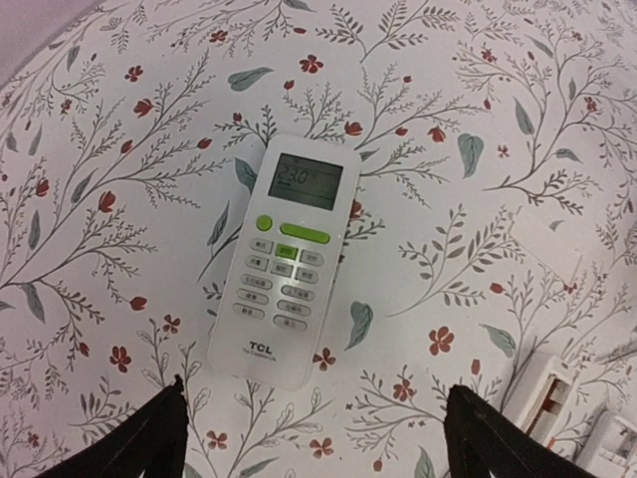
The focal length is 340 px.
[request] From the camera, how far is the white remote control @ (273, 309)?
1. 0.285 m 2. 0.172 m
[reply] 2. 0.172 m
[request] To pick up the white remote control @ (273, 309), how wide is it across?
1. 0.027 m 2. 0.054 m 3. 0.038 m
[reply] 2. 0.054 m
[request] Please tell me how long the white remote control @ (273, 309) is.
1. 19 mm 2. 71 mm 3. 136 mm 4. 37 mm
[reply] 3. 136 mm
